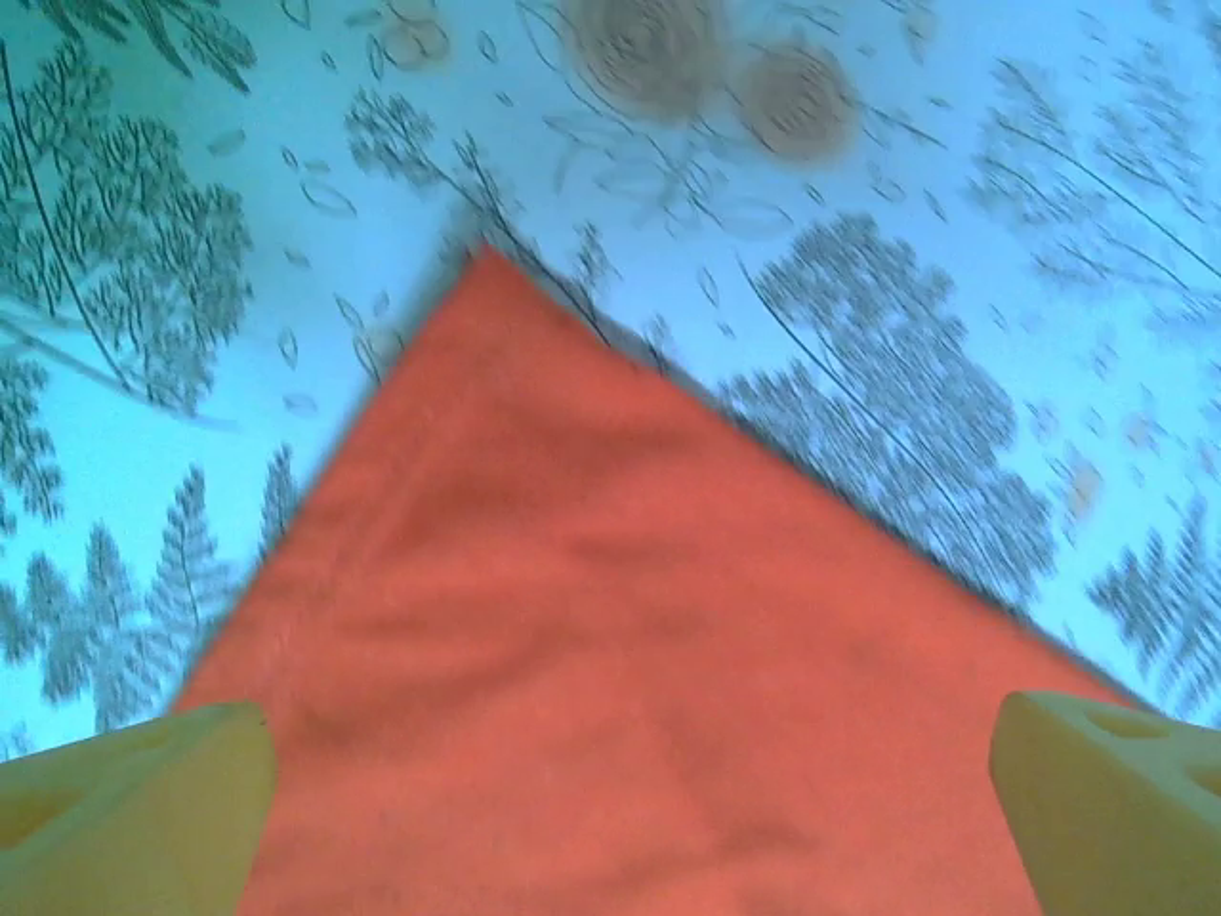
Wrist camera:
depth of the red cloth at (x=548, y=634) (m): 0.178
